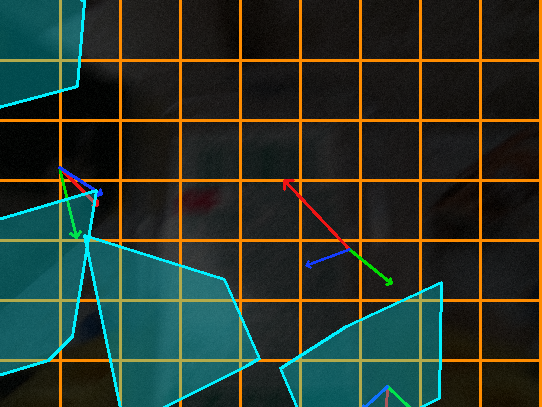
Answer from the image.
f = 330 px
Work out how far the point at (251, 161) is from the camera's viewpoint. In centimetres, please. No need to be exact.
6 centimetres.
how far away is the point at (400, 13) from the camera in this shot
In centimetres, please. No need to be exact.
42 centimetres.
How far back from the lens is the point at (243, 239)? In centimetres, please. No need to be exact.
6 centimetres.
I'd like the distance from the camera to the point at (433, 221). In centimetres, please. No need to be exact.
31 centimetres.
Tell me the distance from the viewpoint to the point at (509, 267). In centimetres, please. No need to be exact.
29 centimetres.
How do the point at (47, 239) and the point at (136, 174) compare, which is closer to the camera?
The point at (136, 174).
